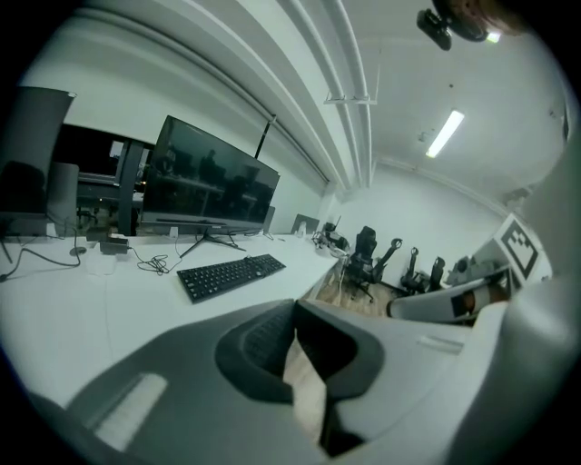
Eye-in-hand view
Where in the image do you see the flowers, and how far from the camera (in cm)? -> Not in frame.
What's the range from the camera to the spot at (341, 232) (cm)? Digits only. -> 344
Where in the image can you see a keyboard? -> (232, 274)
